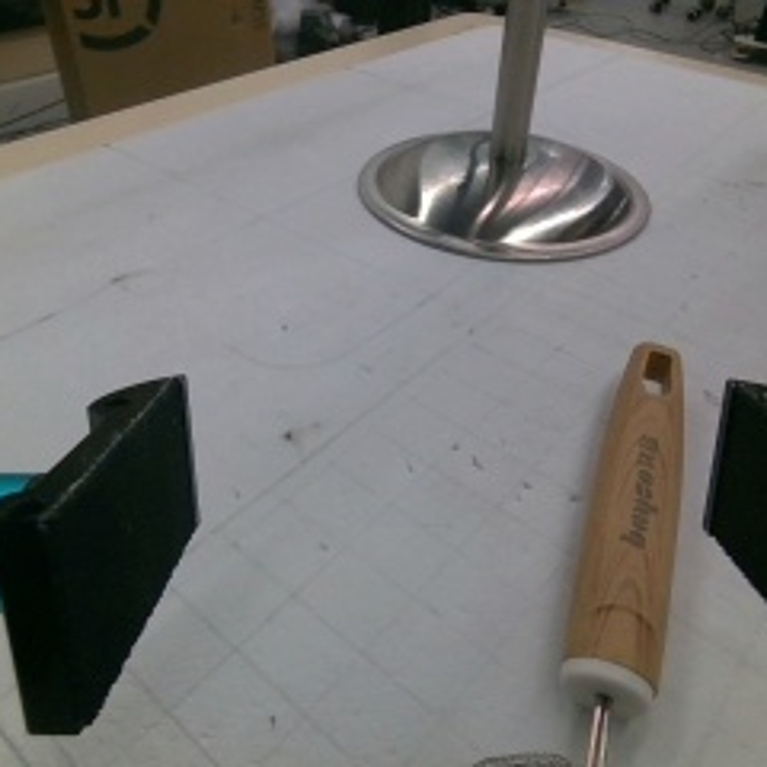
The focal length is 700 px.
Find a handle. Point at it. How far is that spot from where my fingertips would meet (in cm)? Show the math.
Where the fingertips would meet: at (443, 429), depth ≈ 11.4 cm
Handle: at (621, 599), depth ≈ 16.1 cm
Ahead = object depth − fingertip depth = 16.1 − 11.4 = 4.7 cm
Right of the fingertips ≈ 4.6 cm
Down from the fingertips ≈ 4.3 cm
Distance = √(ahead² + right² + down²) = √(4.7² + 4.6² + 4.3²) = 7.9 cm
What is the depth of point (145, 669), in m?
0.163
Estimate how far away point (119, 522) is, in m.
0.080
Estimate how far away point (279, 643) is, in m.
0.170
